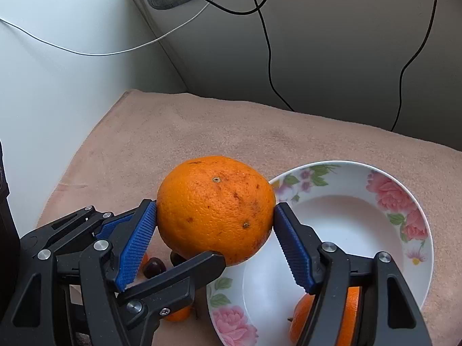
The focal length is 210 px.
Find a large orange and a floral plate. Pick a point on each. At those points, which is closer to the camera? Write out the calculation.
Large orange: pixel (214, 203), depth ≈ 10.1 cm
Floral plate: pixel (355, 206), depth ≈ 13.5 cm
Depths: 10.1 < 13.5
Answer: large orange
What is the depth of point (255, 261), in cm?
14.5
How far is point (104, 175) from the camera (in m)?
0.291
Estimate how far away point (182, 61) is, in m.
0.462
